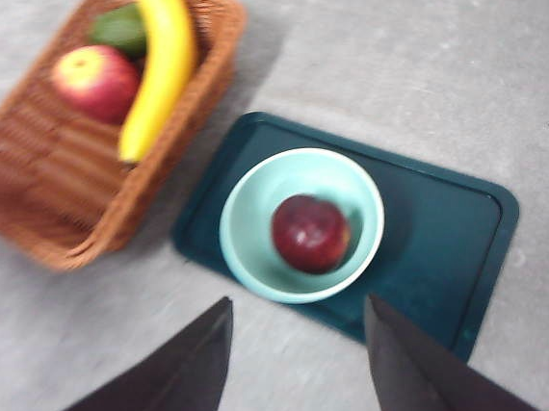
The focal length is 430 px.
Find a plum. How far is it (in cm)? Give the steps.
Pixel: (311, 233)
Edge pixels: (271, 223), (347, 245)
Apparent span = √((347 - 271)² + (245 - 223)²) = 79 px
True span ≈ 6.0 cm
Depth = focal length × true span / apparent span = 430 × 6.0 / 79 = 32.7 cm
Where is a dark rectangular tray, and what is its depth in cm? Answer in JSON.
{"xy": [443, 256], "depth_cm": 34.4}
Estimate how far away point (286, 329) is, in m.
0.350
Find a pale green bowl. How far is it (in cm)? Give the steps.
Pixel: (245, 241)
Edge pixels: (243, 284), (360, 167)
Apparent span = √((360 - 243)² + (284 - 167)²) = 165 px
True span ≈ 12.3 cm
Depth = focal length × true span / apparent span = 430 × 12.3 / 165 = 32.1 cm
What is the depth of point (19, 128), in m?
0.434
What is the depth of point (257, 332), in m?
0.353
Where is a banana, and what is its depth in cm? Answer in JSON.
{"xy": [160, 62], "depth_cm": 40.7}
